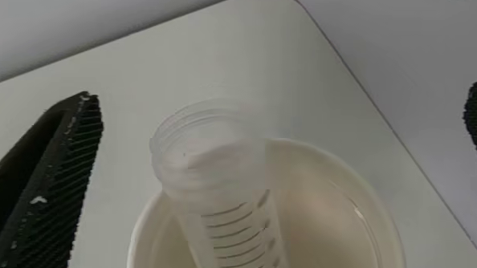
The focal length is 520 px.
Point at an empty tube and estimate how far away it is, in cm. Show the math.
Pixel: (227, 214)
Endpoints: (192, 254), (278, 217)
Size in pixels = √((278 - 192)² + (254 - 217)²) = 94 px
Physical size ≈ 2.9 cm
Distance = focal length · physical size / size in pixels = 520 · 2.9 / 94 = 16.0 cm
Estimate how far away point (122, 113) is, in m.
0.28
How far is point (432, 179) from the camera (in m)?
0.25
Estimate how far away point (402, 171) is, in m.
0.26
